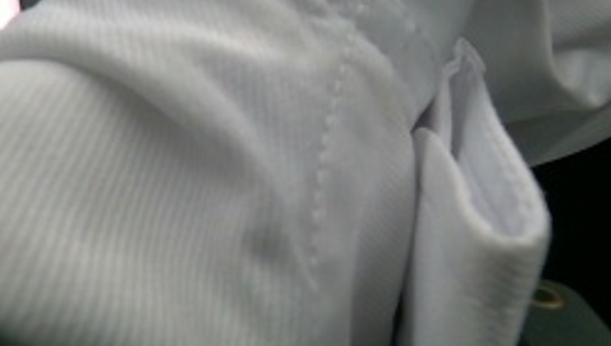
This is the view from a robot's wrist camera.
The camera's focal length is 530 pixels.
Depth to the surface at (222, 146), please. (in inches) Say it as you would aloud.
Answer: Two inches.
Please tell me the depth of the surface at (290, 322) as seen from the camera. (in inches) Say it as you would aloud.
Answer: Two inches.
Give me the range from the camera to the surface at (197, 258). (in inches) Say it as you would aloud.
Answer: Two inches.
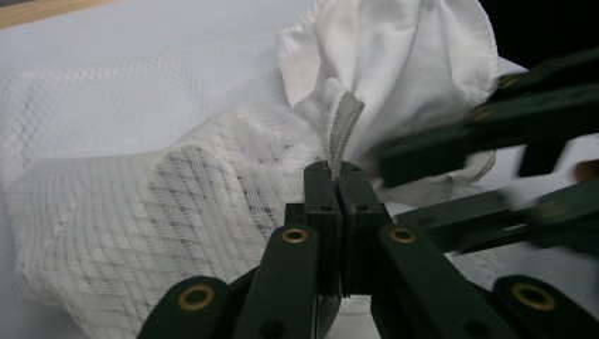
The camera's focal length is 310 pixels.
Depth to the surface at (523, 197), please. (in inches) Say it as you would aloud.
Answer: Nine inches.
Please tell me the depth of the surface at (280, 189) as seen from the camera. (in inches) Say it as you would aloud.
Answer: Five inches.
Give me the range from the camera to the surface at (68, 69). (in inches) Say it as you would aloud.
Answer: Ten inches.
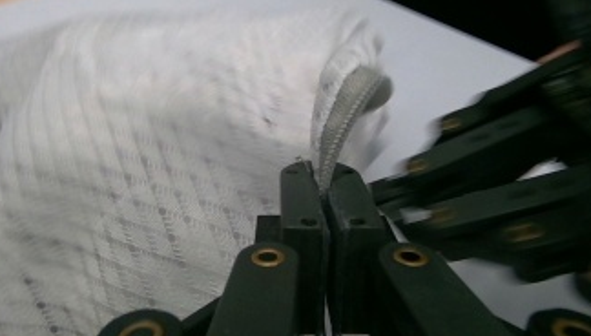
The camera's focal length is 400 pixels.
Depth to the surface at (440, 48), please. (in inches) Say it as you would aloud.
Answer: Fifteen inches.
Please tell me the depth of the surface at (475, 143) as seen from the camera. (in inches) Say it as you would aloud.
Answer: Five inches.
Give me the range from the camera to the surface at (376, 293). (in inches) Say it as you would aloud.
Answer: Three inches.
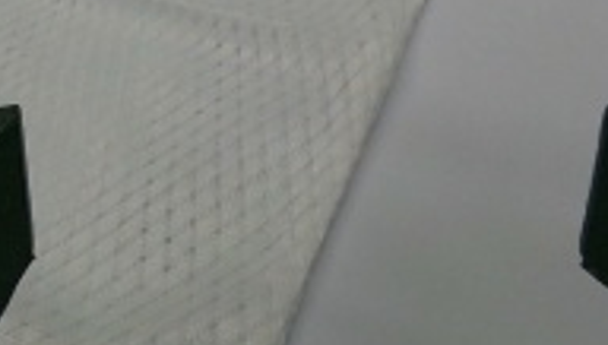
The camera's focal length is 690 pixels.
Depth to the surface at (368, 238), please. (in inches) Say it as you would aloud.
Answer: Seven inches.
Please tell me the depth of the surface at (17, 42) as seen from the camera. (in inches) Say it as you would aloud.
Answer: Eight inches.
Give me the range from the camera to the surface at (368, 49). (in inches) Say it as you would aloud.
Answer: Eight inches.
